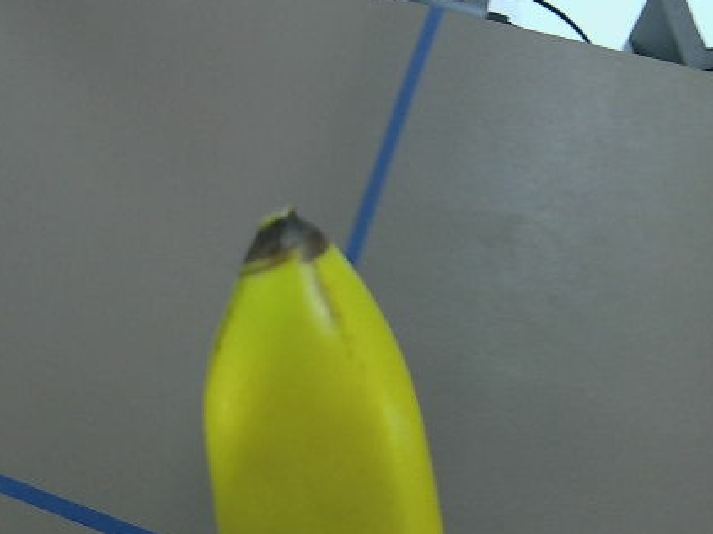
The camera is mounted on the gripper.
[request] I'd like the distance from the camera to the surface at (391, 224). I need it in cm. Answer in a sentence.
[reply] The estimated depth of the surface at (391, 224) from the camera is 52.2 centimeters.
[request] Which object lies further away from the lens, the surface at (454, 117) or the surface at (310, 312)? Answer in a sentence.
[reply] Of the surface at (454, 117) and the surface at (310, 312), the camera is farther from the surface at (454, 117).
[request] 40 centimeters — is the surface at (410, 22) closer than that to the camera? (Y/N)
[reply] N
